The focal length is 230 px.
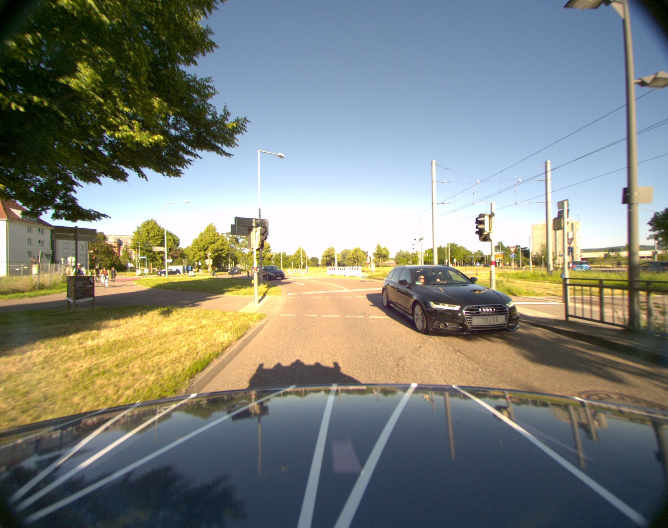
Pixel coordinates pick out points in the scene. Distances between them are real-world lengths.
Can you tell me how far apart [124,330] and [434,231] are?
55.8ft

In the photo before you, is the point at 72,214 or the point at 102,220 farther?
the point at 102,220

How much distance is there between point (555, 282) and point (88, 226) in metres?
23.9

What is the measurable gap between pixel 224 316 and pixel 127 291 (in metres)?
13.6

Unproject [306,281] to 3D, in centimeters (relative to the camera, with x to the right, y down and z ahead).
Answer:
(-268, 138, 2189)

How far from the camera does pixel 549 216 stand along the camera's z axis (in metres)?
16.9

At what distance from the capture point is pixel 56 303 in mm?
10833

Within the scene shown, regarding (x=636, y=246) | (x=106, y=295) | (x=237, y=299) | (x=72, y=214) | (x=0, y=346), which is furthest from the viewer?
(x=106, y=295)

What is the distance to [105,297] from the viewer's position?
42.7ft

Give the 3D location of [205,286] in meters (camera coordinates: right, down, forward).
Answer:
(-10.15, 1.55, 18.40)

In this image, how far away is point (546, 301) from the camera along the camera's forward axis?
9242 millimetres

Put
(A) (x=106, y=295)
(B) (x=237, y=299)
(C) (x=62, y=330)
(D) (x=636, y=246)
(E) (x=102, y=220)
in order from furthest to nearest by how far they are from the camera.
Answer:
1. (A) (x=106, y=295)
2. (B) (x=237, y=299)
3. (E) (x=102, y=220)
4. (C) (x=62, y=330)
5. (D) (x=636, y=246)

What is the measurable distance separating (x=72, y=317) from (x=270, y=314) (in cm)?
669

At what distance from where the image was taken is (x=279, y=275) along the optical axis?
78.2 feet

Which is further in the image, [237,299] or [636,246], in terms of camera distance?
[237,299]

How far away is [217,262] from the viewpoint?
230 feet

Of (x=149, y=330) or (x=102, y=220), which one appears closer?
(x=149, y=330)

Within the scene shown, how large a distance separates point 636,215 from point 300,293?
1230 cm

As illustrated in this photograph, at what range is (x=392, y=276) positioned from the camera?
7.85 m

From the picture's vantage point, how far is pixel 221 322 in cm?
673

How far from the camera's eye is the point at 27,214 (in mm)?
6893

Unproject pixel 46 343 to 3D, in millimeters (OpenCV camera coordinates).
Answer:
(-6189, 1631, 5026)

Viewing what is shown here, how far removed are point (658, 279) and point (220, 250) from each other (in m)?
63.3
